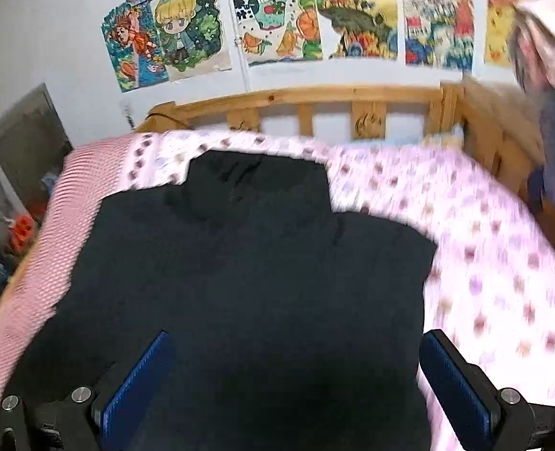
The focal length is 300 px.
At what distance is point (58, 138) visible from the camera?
3.830 ft

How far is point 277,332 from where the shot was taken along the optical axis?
0.963ft

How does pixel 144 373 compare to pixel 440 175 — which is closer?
pixel 144 373

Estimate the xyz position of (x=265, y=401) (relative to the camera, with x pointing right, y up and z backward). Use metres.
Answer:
(-0.013, -0.165, -0.243)

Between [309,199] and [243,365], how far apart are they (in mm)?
257

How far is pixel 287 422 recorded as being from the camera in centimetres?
22.8

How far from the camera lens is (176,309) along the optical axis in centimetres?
32.4

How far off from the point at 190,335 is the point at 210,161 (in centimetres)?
24.9

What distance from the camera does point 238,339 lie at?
290 mm

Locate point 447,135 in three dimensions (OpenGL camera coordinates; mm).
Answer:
(512, 286, -764)

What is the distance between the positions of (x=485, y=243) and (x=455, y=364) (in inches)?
13.82

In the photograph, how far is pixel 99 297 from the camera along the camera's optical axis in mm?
341

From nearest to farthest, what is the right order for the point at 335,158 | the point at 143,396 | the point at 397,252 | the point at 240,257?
1. the point at 143,396
2. the point at 397,252
3. the point at 240,257
4. the point at 335,158

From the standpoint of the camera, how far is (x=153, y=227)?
0.411 m

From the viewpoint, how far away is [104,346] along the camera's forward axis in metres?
0.299

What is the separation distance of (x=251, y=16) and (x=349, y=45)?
321 mm

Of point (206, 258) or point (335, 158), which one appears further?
point (335, 158)

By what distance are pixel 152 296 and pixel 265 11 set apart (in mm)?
862

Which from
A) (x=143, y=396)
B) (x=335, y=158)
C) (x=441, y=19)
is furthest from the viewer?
(x=441, y=19)

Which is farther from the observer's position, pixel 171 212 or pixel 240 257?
pixel 171 212

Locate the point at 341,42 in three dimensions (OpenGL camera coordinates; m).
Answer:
(0.189, 0.579, -0.784)

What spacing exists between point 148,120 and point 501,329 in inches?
42.43

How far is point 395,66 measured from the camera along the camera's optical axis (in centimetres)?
80.3
